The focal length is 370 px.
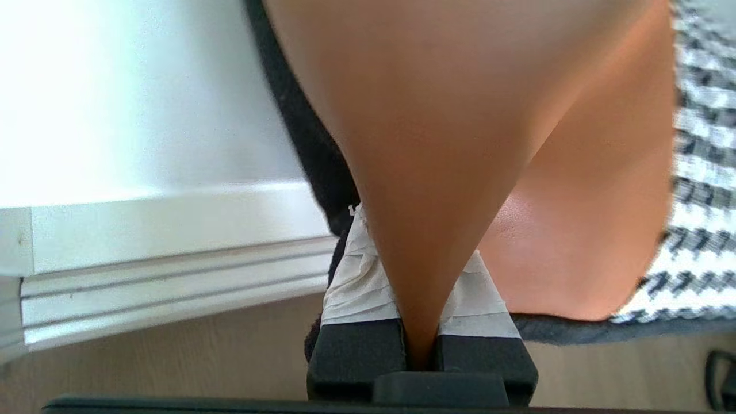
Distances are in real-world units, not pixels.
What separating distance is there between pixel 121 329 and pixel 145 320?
31 millimetres

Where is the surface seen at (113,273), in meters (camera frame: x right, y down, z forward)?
(-0.368, 0.090, 0.531)

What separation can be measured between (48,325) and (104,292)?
0.070m

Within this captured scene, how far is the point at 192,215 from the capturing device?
1.942 feet

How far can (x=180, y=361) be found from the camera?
0.586 meters

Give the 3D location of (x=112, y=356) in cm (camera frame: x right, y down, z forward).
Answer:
(-38.0, 21.5, 54.5)

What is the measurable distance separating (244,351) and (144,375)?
14.8 centimetres

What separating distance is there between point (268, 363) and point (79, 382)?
267 millimetres

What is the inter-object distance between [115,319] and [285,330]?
259mm

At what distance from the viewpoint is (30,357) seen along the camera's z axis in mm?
500

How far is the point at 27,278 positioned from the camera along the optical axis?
478 mm

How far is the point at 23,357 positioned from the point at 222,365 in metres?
0.256

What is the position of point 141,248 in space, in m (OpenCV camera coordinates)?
(-0.339, 0.056, 0.551)

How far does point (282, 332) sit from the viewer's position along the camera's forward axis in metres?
0.656

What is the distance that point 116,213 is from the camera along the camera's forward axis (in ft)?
1.788

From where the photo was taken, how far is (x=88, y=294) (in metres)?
0.513

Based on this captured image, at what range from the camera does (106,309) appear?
520mm

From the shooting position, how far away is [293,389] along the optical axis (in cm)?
66.0
